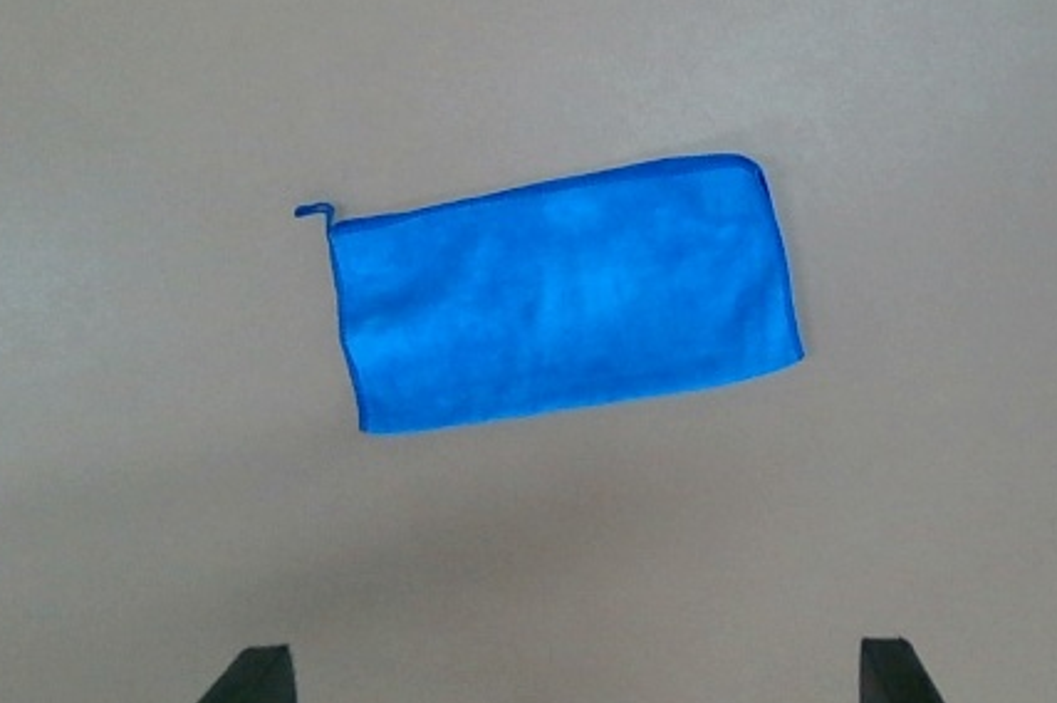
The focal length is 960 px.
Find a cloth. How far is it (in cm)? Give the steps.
Location: (622, 283)
Opposite edges: (340, 320), (786, 259)
Span in the image = sqrt((786 - 340)^2 + (320 - 259)^2) = 450 px
Physical span: about 29.8 cm
Distance from the camera = focal length * physical span / span in the image = 960 * 29.8 / 450 = 63.6 cm
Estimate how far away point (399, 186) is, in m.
0.631
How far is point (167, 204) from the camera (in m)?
0.631
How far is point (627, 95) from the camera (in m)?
0.622
